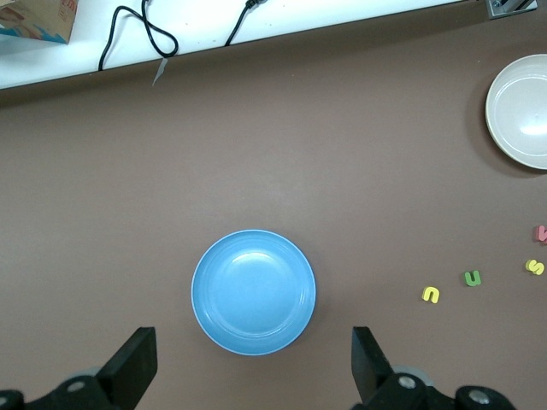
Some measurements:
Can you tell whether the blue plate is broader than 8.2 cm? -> Yes
